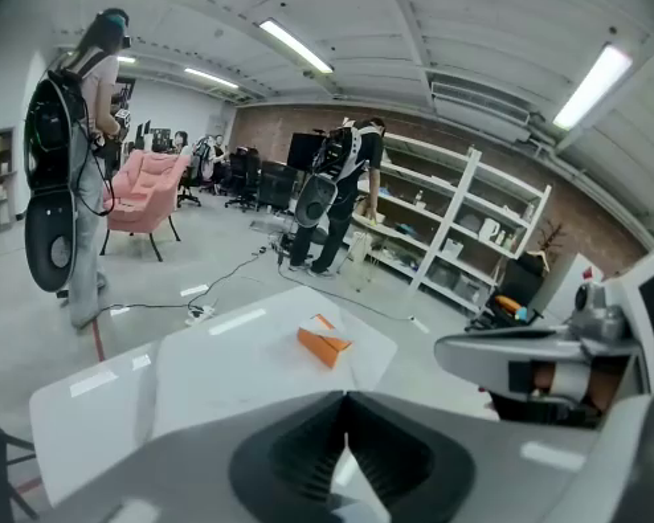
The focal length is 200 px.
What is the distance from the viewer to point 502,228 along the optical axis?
7.552 ft

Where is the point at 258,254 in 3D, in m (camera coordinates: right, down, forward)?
(-0.727, -0.080, 2.107)

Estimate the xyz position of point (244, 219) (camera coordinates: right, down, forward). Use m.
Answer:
(-1.333, -0.704, 3.158)

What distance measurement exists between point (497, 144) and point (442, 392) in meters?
3.441

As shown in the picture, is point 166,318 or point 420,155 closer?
point 166,318

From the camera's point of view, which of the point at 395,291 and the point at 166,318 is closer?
the point at 166,318

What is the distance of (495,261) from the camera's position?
2383 millimetres

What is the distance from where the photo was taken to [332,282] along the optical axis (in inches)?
79.99

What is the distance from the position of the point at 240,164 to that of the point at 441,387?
4491 mm

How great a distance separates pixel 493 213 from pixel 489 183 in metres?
0.480

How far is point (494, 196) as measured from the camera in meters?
2.362

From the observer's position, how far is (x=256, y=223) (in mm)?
3146

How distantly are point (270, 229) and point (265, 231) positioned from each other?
0.524 ft

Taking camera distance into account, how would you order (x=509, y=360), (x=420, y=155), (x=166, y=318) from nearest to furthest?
(x=509, y=360) → (x=166, y=318) → (x=420, y=155)

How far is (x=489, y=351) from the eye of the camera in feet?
0.307

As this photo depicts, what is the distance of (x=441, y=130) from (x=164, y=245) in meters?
3.986

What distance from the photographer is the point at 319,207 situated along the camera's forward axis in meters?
1.656

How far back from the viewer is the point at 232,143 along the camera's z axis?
17.930 feet

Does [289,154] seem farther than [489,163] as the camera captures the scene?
Yes

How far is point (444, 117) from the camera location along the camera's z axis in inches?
99.55

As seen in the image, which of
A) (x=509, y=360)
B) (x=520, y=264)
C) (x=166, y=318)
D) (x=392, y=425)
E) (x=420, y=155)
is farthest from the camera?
(x=420, y=155)

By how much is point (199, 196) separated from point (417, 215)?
4.171 meters

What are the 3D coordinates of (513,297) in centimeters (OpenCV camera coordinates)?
(213.0, 33.8, 172.5)
